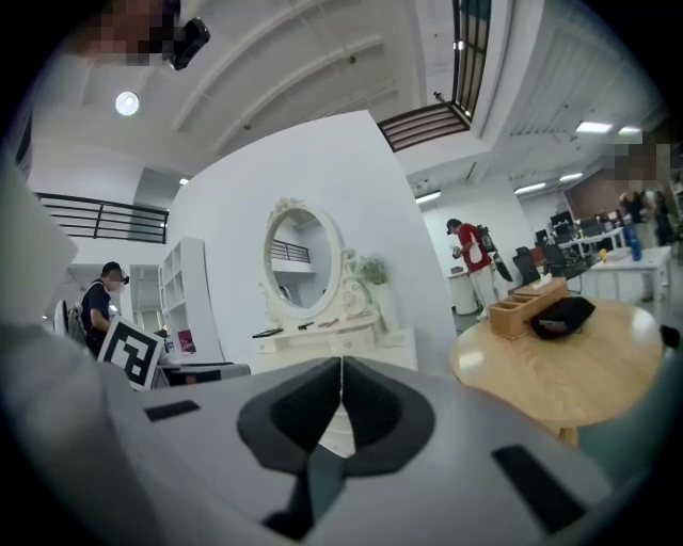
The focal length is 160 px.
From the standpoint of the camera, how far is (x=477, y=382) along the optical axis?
0.244 meters

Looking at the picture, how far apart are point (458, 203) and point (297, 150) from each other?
323.3 centimetres

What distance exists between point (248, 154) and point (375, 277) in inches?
63.15

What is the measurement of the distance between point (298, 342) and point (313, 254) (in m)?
0.496

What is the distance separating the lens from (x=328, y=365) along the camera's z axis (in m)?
0.096

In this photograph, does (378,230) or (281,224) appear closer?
(378,230)

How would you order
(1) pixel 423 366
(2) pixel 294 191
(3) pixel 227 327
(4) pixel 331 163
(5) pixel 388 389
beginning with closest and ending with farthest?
(5) pixel 388 389, (1) pixel 423 366, (4) pixel 331 163, (2) pixel 294 191, (3) pixel 227 327

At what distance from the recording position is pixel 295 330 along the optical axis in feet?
2.682

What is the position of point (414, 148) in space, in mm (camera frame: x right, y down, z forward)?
(1092, -1924, 1991)

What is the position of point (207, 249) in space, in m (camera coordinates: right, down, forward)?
(-1.383, -0.255, 1.353)

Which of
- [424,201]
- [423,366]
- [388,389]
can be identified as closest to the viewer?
[388,389]

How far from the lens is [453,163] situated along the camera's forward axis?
6.222 feet

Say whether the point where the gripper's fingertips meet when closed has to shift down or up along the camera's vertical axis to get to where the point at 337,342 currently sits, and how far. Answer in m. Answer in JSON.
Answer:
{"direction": "down", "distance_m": 0.194}

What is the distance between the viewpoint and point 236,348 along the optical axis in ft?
3.803

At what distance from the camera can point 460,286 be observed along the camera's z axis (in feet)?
8.354

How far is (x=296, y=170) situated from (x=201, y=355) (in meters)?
1.739

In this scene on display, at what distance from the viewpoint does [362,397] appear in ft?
0.267

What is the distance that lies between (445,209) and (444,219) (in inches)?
8.10

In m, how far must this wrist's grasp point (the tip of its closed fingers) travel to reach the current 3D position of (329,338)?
0.506

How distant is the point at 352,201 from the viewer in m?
0.782

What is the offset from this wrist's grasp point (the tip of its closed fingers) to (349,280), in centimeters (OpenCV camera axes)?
(3.6, -2.0, 63.5)

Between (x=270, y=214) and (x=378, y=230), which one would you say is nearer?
(x=378, y=230)

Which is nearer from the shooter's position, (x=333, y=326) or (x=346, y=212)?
(x=333, y=326)

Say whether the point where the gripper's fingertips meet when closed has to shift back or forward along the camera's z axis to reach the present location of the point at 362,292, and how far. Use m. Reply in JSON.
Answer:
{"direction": "forward", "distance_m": 0.613}

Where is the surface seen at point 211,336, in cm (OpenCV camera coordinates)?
(-126.6, 60.3, 124.5)

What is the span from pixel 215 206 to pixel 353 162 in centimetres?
148.4

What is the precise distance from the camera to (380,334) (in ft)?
1.967
